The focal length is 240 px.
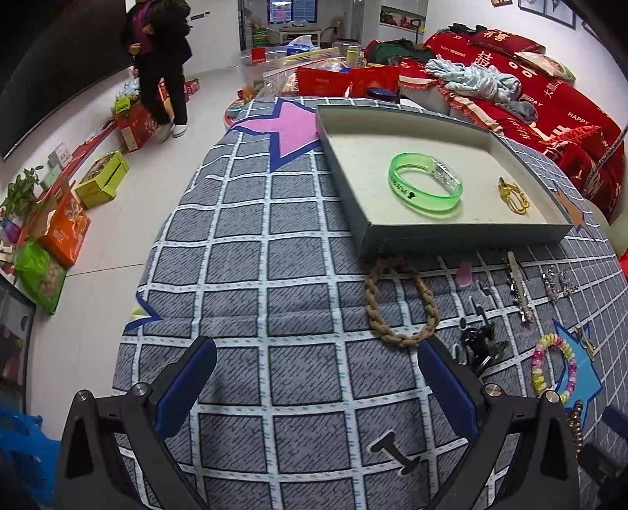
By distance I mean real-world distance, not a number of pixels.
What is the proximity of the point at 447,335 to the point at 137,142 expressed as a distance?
7.219ft

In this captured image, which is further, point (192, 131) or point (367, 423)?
point (192, 131)

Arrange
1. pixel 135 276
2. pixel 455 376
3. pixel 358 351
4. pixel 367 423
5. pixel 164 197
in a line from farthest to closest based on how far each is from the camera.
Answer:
1. pixel 164 197
2. pixel 135 276
3. pixel 358 351
4. pixel 367 423
5. pixel 455 376

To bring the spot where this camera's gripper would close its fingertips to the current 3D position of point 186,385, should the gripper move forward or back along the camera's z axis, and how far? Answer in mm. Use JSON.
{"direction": "back", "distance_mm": 56}

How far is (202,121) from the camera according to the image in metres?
1.579

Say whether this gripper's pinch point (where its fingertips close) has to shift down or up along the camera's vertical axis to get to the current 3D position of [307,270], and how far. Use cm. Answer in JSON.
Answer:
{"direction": "up", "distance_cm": 3.3}

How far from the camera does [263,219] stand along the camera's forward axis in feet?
0.595

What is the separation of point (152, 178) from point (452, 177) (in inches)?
60.39

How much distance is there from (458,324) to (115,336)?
3.278 feet

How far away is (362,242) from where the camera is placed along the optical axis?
0.145m

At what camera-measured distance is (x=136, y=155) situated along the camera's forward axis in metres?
1.321

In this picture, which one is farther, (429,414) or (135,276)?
(135,276)

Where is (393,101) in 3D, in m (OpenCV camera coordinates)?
(0.229, -0.503, 0.576)

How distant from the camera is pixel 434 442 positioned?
9.8cm

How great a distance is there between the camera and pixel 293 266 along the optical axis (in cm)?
15.8

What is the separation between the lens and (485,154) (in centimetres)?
28.0

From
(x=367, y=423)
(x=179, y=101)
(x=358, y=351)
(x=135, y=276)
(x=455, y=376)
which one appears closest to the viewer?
(x=455, y=376)

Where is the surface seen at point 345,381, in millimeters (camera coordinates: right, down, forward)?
(15, 60, 120)

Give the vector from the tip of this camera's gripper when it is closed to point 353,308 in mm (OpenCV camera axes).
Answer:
(22, -11, 12)

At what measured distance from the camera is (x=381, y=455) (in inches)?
3.78

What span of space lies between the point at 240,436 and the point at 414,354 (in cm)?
10.7

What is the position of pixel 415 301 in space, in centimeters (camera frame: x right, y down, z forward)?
(6.3, 2.1, 14.5)

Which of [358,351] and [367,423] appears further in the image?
[358,351]

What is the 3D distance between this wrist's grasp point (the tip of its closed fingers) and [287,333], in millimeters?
17

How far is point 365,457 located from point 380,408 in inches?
1.14

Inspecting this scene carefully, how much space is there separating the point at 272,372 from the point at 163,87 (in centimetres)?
260.1

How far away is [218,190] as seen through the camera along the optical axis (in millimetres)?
203
